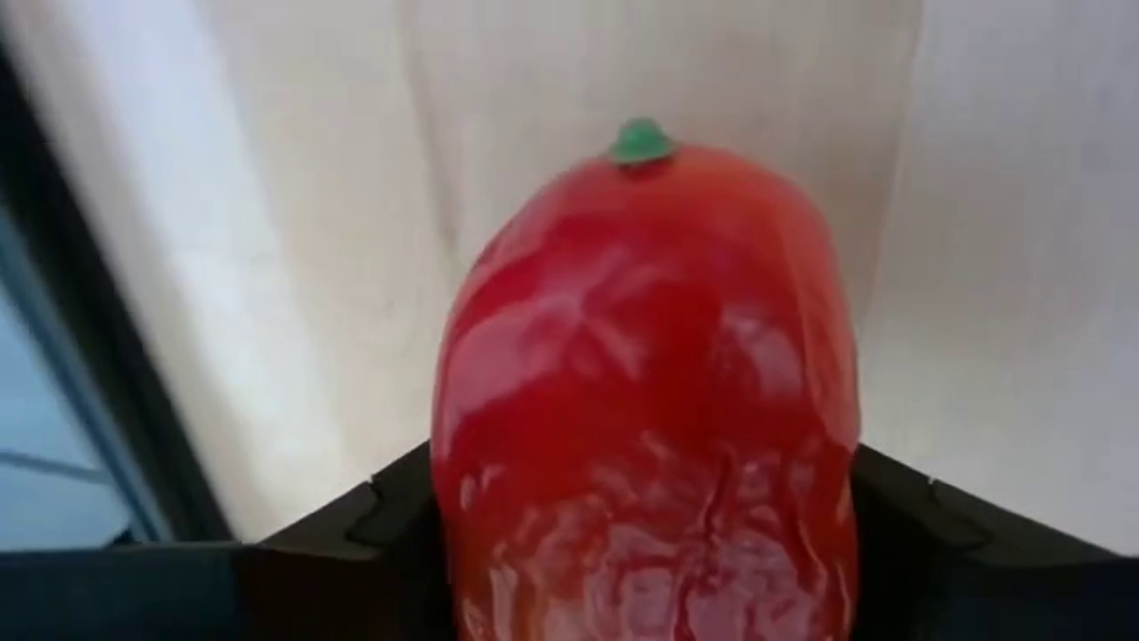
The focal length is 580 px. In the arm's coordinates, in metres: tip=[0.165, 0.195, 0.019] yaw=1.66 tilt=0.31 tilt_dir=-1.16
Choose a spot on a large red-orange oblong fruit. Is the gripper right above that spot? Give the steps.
Large red-orange oblong fruit: pixel (650, 392)
Going straight down, the gripper lands at: (652, 361)
Error right in the image ≈ 0.010 m
Error up in the image ≈ 0.032 m (measured parallel to the ground, though from here the point appears below the landing spot)
Image right, in the arm's axes = (cos(yaw), sin(yaw)) = (cos(1.66), sin(1.66)) = (-0.089, 0.996)
Image up, in the arm's axes = (-sin(yaw), cos(yaw)) = (-0.996, -0.089)
Move = error right · image right + error up · image up = 0.010 · (-0.089, 0.996) + 0.032 · (-0.996, -0.089) = (-0.033, 0.007) m
Goal = tip + move = (0.165, 0.195) + (-0.033, 0.007) = (0.132, 0.202) m
Length of the move = √((-0.033)² + 0.007²) = 0.034 m
Lined up (within 0.02 m)? 0.034 ≥ 0.02, so no
